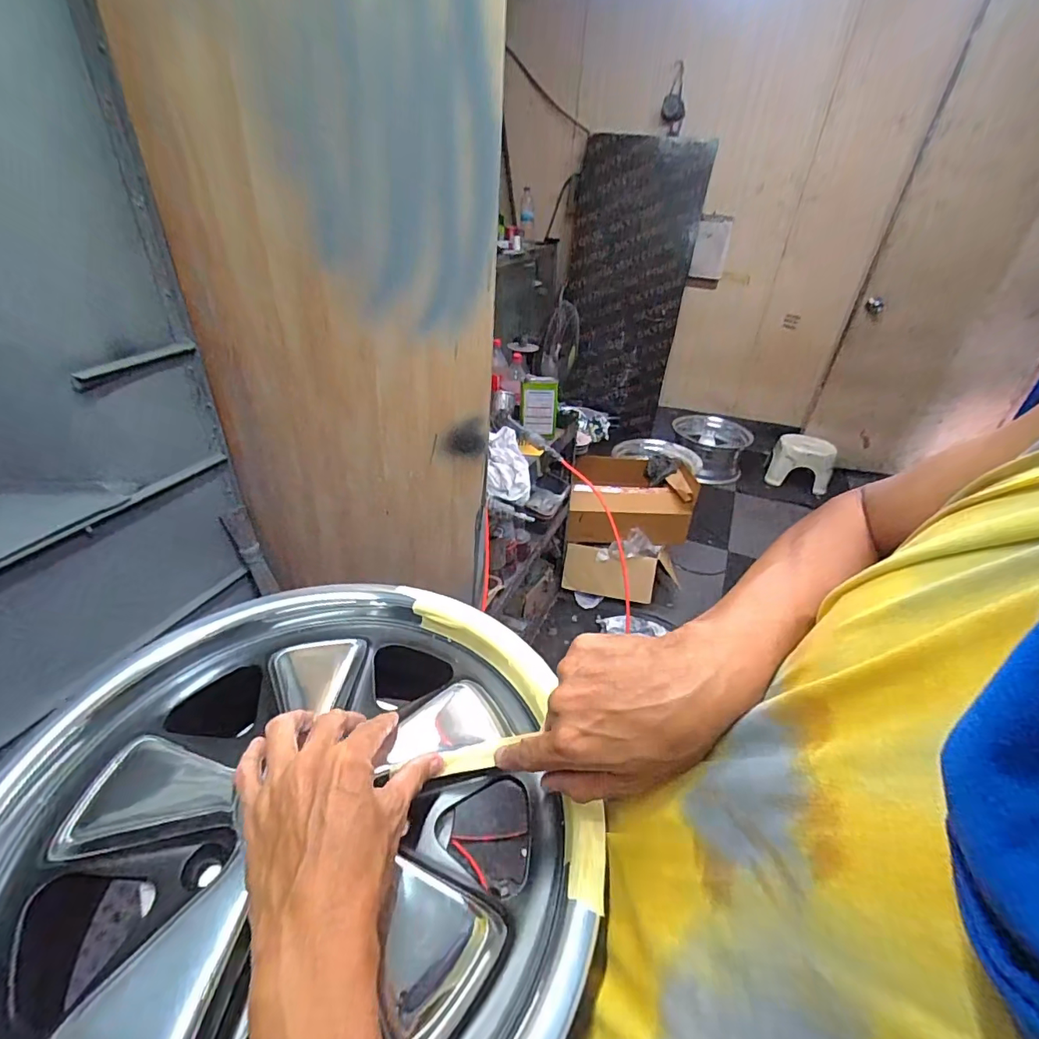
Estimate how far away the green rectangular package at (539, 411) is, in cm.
152.1
